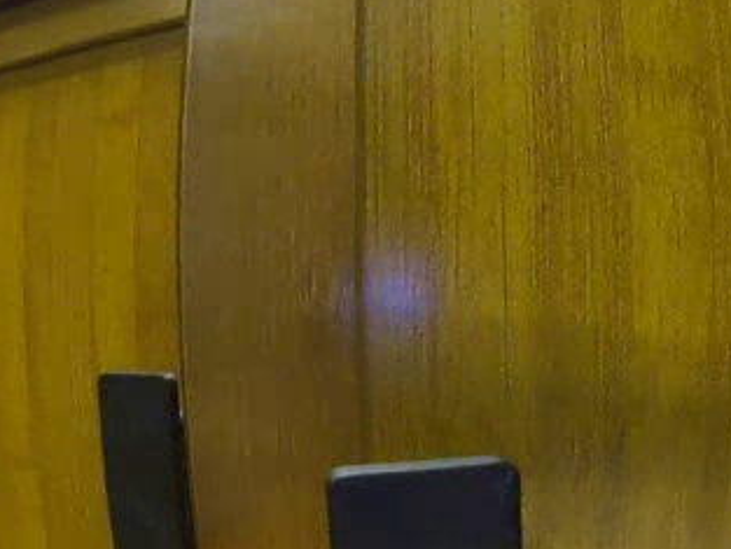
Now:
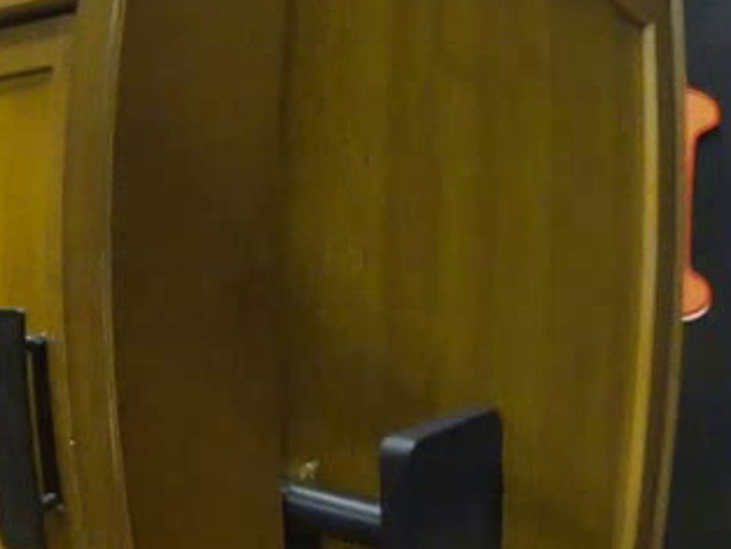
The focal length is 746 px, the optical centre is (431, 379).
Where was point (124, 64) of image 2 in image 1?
moved
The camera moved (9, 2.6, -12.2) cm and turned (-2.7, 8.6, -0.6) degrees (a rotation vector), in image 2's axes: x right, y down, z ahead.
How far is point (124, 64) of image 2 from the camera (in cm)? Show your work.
In image 1: it moved, so can't triangulate
Estimated depth ≈ 10.3 cm
